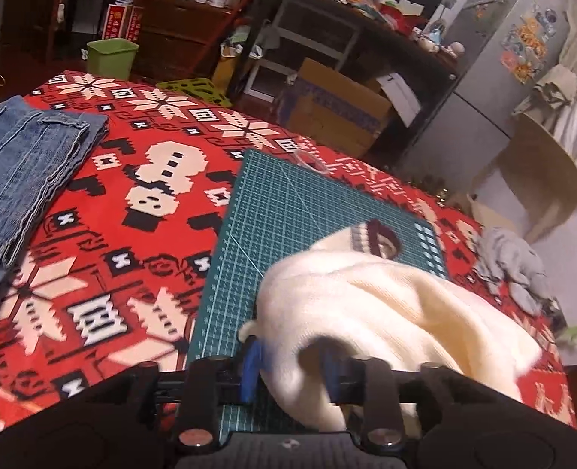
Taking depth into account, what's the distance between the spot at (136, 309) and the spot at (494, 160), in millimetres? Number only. 939
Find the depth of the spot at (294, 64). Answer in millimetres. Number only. 1668
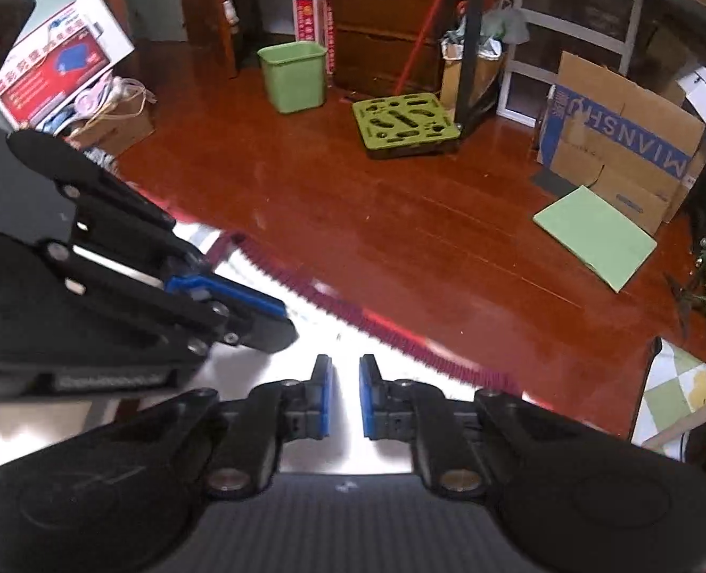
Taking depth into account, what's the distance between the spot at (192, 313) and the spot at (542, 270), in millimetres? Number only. 910
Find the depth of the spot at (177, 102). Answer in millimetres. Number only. 1557
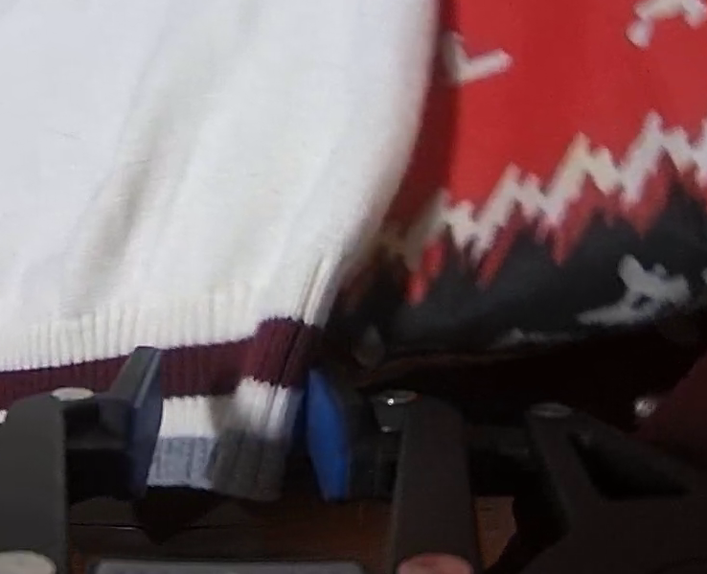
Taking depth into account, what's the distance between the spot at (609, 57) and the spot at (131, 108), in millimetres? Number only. 150
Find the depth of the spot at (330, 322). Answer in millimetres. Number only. 179
